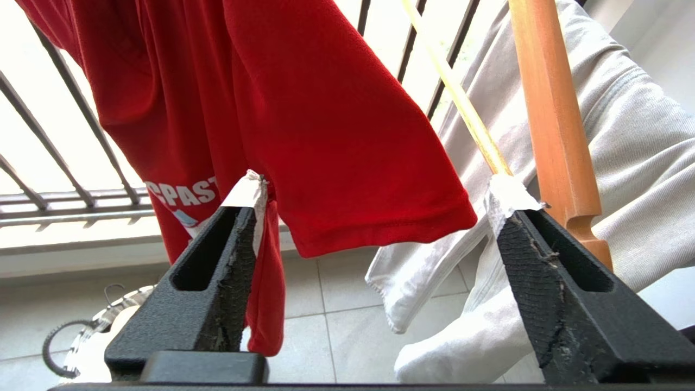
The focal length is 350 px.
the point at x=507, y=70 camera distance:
460 mm
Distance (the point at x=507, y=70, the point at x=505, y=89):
25 mm
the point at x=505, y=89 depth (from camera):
472 mm
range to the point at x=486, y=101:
492 mm
